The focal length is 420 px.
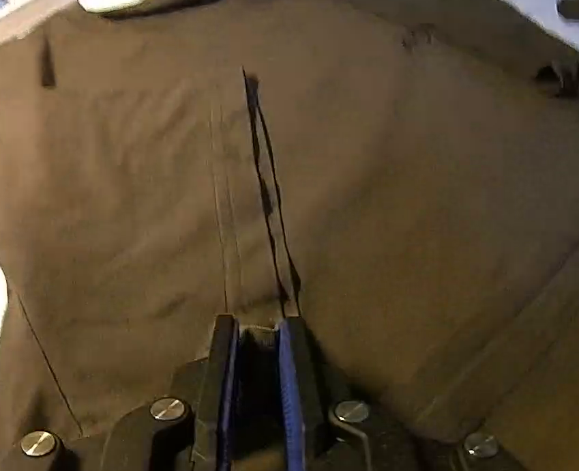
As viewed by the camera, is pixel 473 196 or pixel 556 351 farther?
pixel 473 196

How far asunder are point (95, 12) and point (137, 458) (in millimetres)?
312

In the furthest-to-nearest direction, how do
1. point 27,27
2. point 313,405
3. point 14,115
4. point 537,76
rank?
point 27,27
point 537,76
point 14,115
point 313,405

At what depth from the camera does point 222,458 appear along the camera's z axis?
0.07 m

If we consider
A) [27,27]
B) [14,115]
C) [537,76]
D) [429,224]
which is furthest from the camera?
[27,27]

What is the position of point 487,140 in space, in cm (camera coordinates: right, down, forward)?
(10.9, -5.1, 20.6)

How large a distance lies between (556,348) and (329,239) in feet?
0.35

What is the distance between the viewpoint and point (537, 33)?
0.27m

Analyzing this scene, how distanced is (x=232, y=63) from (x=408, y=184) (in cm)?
12.7

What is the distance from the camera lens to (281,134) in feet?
0.66

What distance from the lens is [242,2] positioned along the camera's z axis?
0.27 meters

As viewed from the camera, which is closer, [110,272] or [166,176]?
[110,272]

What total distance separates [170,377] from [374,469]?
0.09 meters

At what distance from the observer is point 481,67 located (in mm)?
244

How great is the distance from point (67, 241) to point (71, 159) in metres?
0.05

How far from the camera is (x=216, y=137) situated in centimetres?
19.7

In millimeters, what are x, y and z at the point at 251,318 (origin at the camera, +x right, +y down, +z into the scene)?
(-13, 29, 146)

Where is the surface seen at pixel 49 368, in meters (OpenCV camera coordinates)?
(-0.084, 0.048, 0.126)

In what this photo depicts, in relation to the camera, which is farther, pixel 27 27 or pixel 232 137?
pixel 27 27

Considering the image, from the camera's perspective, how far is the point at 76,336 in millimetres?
135

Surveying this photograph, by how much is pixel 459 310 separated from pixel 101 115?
19.9cm

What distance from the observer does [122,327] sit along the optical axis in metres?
0.14

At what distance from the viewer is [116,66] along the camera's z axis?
23.0 centimetres
